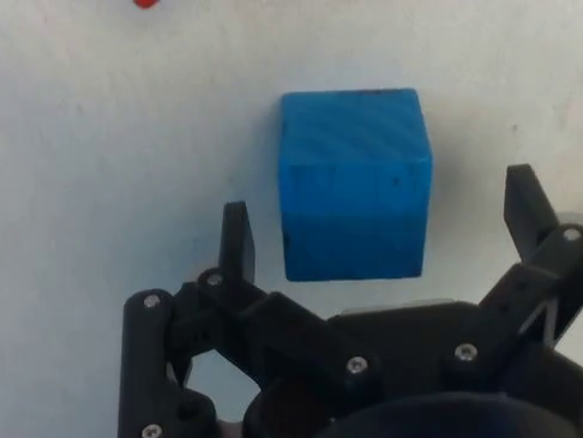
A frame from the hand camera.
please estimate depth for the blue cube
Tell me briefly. Approximately 23.5 centimeters.
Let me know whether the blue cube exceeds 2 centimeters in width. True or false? True.
